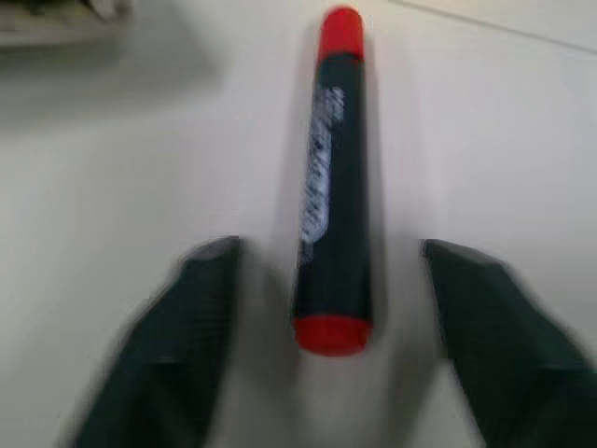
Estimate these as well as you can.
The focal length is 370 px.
distance camera to the surface at (409, 418) - 8.5 cm
the surface at (239, 247) depth estimate - 9.7 cm
distance between the surface at (239, 247) and the surface at (281, 426) - 4.4 cm
distant one of the surface at (386, 210), the surface at (454, 257) - The surface at (386, 210)
direct distance the surface at (409, 418)–the surface at (453, 250) - 4.1 cm
sensor-to-surface at (453, 250) distance - 8.5 cm
estimated 3D distance, the surface at (324, 192) to the surface at (386, 210) - 2.6 cm
the surface at (324, 192) depth value - 9.7 cm
